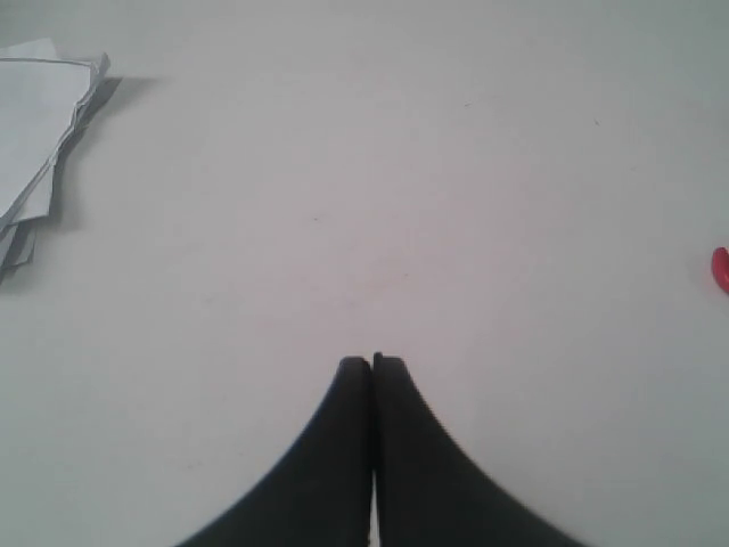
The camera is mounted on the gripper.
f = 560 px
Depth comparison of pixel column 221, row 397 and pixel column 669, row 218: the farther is pixel column 669, row 218.
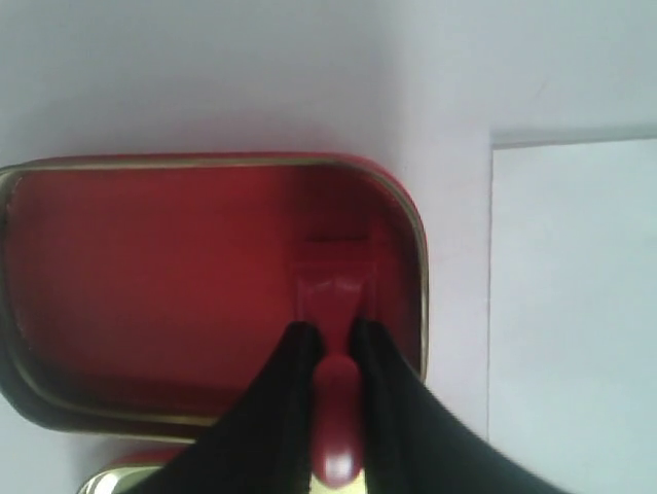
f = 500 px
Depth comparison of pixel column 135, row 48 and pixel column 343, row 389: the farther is pixel column 135, row 48.
